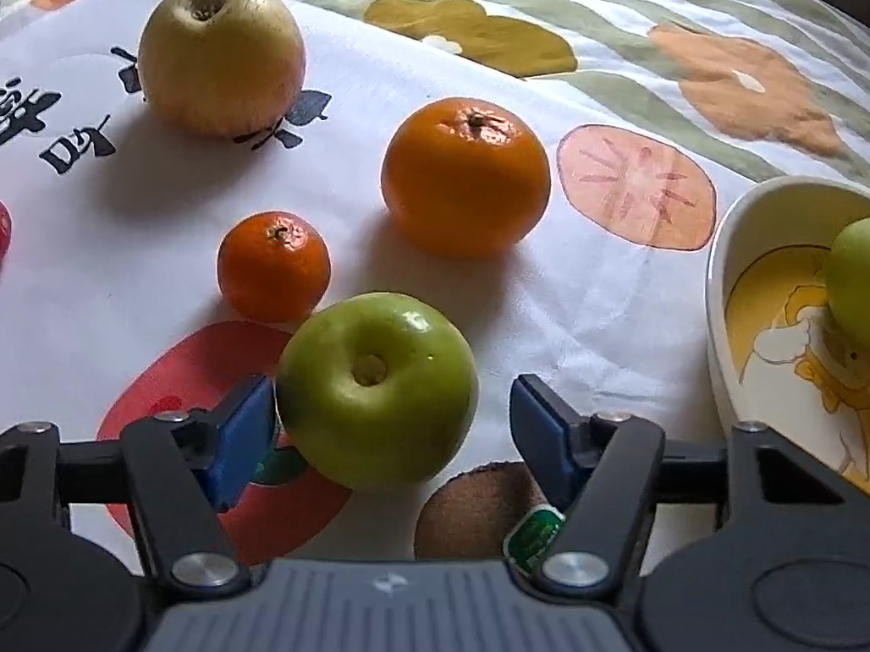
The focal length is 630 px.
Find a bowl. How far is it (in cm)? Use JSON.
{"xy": [781, 364], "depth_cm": 20.4}
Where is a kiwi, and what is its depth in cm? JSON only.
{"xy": [465, 521], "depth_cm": 13.0}
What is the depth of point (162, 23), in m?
0.233
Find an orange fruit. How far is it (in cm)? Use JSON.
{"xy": [465, 181], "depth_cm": 20.8}
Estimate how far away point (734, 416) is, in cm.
15.8
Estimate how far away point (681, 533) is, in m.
0.148
